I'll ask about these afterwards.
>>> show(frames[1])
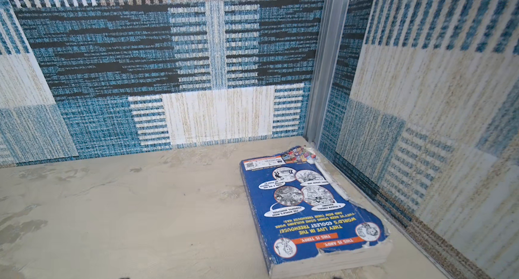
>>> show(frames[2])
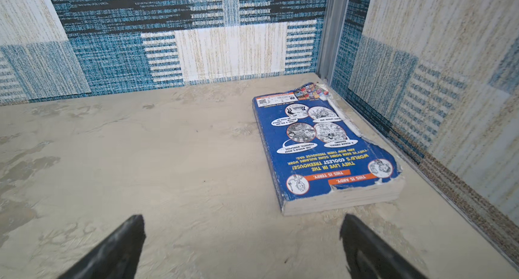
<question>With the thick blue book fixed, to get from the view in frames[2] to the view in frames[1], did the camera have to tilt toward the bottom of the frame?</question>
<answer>No.</answer>
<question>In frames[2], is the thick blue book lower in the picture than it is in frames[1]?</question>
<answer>No.</answer>
